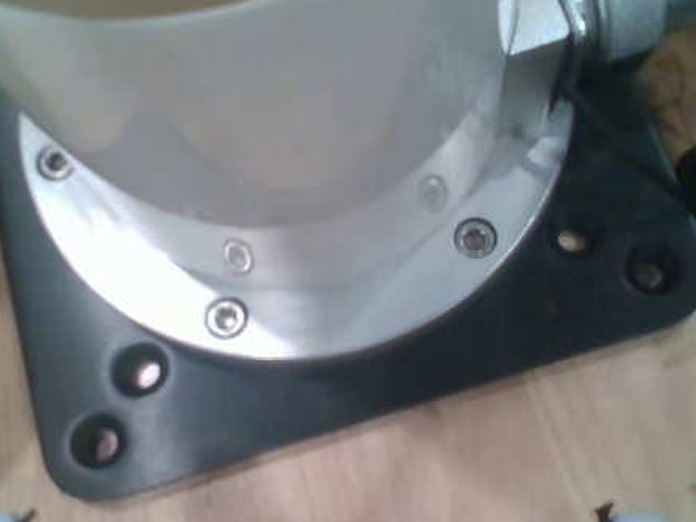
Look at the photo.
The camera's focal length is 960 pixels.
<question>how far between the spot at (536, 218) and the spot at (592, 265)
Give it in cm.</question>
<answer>2cm</answer>
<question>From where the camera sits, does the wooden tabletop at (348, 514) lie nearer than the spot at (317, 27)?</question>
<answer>no</answer>
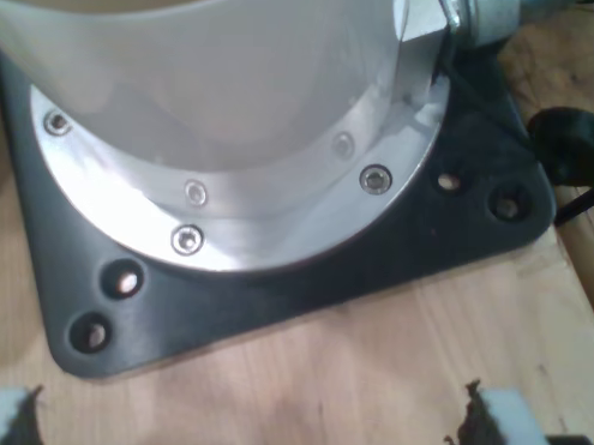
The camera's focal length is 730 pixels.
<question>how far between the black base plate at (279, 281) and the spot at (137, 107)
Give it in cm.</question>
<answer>9cm</answer>
